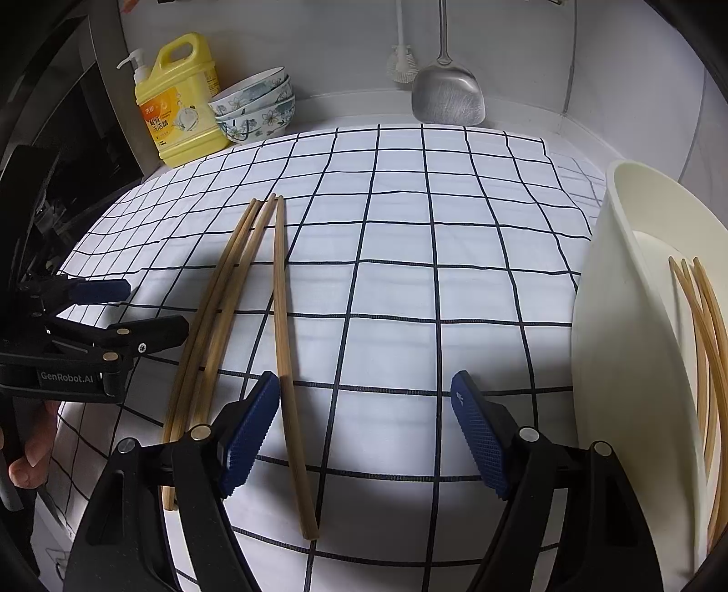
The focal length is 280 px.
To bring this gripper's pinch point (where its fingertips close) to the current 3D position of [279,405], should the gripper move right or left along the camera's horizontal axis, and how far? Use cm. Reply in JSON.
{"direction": "left", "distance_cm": 3.8}

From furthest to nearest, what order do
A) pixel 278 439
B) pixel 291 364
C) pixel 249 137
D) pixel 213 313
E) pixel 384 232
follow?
pixel 249 137 > pixel 384 232 > pixel 213 313 > pixel 291 364 > pixel 278 439

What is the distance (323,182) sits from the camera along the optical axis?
226mm

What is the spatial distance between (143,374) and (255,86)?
325 mm

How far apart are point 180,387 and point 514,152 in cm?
34.8

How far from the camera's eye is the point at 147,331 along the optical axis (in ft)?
0.356

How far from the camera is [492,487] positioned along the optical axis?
2.49 inches

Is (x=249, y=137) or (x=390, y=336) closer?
(x=390, y=336)

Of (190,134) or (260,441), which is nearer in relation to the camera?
(260,441)

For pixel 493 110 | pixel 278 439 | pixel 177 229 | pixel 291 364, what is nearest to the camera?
pixel 278 439

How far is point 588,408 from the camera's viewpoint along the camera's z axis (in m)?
0.082

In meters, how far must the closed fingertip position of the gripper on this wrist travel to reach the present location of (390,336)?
0.027

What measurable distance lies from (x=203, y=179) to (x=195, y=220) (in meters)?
0.093

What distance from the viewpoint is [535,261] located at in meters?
0.155

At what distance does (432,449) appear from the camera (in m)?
0.104

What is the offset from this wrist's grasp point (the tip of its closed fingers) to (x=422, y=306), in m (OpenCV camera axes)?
(0.029, -0.039, 0.016)

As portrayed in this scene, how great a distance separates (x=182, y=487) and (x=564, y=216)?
273mm

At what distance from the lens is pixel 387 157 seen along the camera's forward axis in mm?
239

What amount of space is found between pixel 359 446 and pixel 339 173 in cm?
22.2

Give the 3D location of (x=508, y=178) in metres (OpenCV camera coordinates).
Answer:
(0.134, -0.124, 0.215)

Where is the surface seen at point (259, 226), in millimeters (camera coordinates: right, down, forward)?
(-80, -63, 193)

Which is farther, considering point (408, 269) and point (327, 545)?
point (408, 269)

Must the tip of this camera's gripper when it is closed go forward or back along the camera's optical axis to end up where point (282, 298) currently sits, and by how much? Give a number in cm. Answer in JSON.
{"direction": "forward", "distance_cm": 2.5}

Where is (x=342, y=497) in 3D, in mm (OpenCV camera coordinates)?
(-9, 76, 95)

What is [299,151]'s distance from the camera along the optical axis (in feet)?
0.859

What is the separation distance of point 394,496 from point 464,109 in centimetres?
37.3

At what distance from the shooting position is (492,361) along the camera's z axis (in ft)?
0.406
